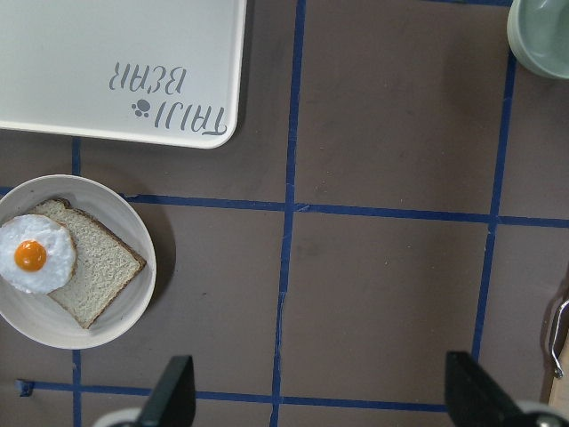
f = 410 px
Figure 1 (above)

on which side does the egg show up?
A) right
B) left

B)

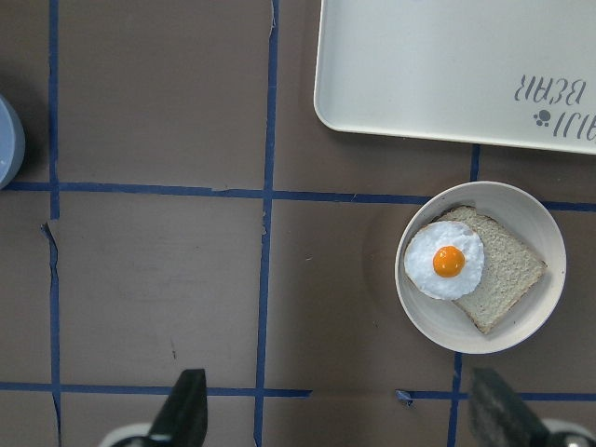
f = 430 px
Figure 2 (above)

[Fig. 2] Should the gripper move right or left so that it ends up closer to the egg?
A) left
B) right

B)

